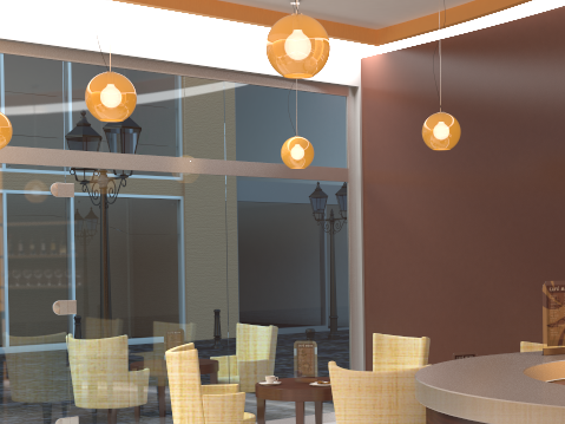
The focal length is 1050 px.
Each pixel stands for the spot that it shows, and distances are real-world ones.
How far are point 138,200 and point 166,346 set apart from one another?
1.36 metres

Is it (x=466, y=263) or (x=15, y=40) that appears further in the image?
(x=466, y=263)

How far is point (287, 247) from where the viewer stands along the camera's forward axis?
10.5 meters

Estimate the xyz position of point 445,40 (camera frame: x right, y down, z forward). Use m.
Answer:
(1.57, -1.65, 10.13)

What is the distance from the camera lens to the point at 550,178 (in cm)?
896

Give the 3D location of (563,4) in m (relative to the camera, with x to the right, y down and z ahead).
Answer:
(2.46, -1.82, 9.13)

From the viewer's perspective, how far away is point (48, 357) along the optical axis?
8947mm

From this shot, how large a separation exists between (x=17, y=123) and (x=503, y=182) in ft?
14.0

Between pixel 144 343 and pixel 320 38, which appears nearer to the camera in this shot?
pixel 320 38

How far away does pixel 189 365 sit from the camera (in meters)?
7.79

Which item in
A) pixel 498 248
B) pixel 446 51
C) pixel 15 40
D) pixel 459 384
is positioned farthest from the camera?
pixel 446 51

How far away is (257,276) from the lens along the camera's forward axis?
10.3m

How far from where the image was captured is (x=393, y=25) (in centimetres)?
1049

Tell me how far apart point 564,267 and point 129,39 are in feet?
14.1

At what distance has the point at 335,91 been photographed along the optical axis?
36.1 ft

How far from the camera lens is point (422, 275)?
10309 mm

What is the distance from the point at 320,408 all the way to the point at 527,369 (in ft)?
12.7

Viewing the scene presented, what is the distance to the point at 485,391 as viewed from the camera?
13.6 ft

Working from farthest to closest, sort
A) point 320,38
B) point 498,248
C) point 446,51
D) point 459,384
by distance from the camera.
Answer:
point 446,51 > point 498,248 > point 320,38 > point 459,384

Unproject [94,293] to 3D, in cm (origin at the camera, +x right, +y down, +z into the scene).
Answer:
(-163, 71, 924)

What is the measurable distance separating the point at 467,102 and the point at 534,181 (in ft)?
3.82

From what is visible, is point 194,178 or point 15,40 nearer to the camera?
point 15,40

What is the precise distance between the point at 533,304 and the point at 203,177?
3287mm
